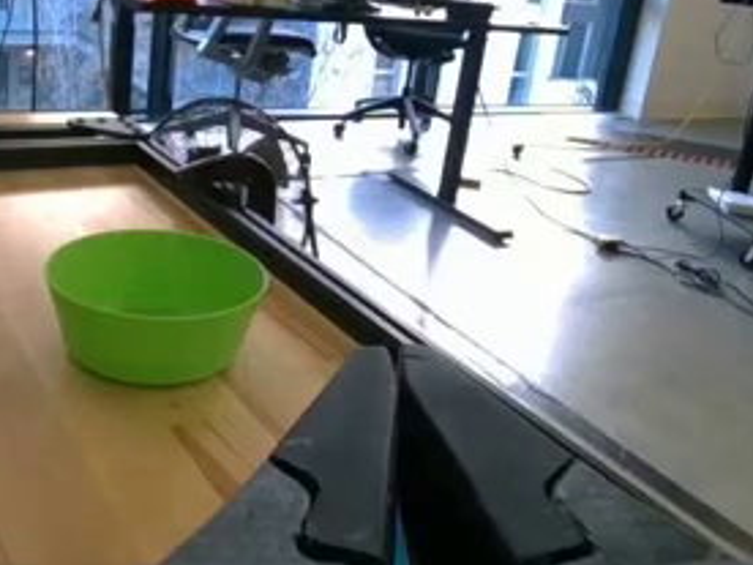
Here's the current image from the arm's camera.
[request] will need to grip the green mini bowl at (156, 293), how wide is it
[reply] 0.102 m
